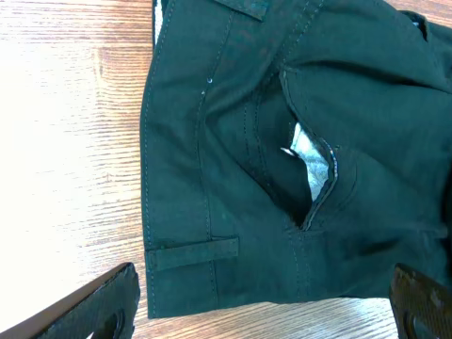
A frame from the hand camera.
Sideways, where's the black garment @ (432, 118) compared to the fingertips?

14.3 centimeters to the right.

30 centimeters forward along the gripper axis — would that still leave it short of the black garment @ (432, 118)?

No.

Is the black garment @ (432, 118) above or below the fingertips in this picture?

Above.

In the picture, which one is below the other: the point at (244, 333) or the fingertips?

The point at (244, 333).

